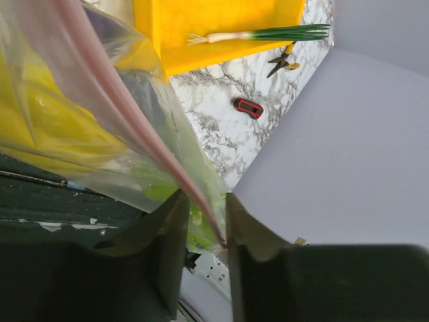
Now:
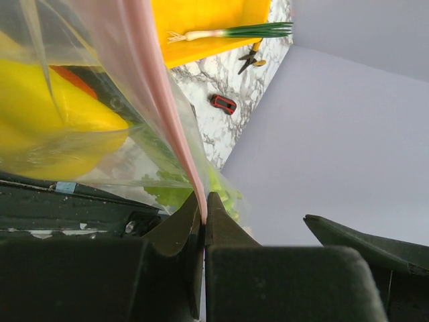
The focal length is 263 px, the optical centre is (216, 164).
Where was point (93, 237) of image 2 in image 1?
[103, 232]
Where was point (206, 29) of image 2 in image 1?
[231, 31]
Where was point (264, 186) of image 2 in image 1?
[287, 196]
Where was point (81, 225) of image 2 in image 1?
[91, 220]
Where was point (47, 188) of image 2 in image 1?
[59, 183]
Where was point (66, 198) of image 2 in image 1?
[76, 193]
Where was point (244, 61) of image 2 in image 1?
[274, 64]
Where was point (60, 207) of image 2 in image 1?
[70, 202]
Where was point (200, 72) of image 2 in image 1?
[223, 75]
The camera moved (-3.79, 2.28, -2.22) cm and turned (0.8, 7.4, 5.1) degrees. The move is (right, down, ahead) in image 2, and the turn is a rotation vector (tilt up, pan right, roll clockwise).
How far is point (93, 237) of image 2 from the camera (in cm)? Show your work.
In image 1: (103, 232)
Lens distortion: small
Corrected for the turn = (103, 232) rotated by (-0.8, -7.4, -5.1) degrees = (67, 253)
Parallax in x = 67 − 93 = -26 px
Pixels from centre = 67 − 216 = -149 px
Depth = (focal length × move right − pixels from centre × move ahead) / parallax = (263 × (-3.79) − (-149) × (-2.22)) / (-26) = (-996.77 − 330.78) / (-26) = -1327.55 / (-26) = 51.1 cm
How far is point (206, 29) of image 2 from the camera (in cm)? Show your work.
In image 1: (231, 31)
Lens distortion: small
Corrected for the turn = (231, 31) rotated by (-0.8, -7.4, -5.1) degrees = (185, 36)
Parallax in x = 185 − 206 = -21 px
Pixels from centre = 185 − 216 = -31 px
Depth = (focal length × move right − pixels from centre × move ahead) / parallax = (263 × (-3.79) − (-31) × (-2.22)) / (-21) = (-996.77 − 68.82) / (-21) = -1065.59 / (-21) = 50.7 cm
